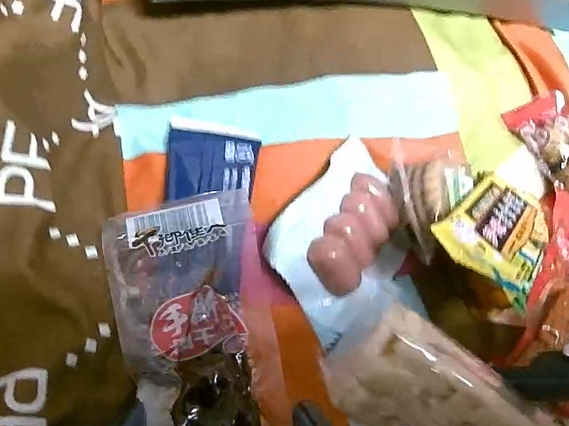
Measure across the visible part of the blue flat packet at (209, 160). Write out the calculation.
True span ≈ 4.2 cm
Edge pixels: (167, 159), (257, 162)
Span in pixels = sqrt((257 - 167)^2 + (162 - 159)^2) = 90 px
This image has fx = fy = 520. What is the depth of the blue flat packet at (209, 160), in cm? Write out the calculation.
Depth = focal length * true span / span in pixels = 520 * 4.2 / 90 = 24.3 cm
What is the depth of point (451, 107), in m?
0.281
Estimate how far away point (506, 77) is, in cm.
29.6
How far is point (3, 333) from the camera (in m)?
0.173
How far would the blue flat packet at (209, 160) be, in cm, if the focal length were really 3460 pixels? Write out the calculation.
Depth = focal length * true span / span in pixels = 3460 * 4.2 / 90 = 161.5 cm
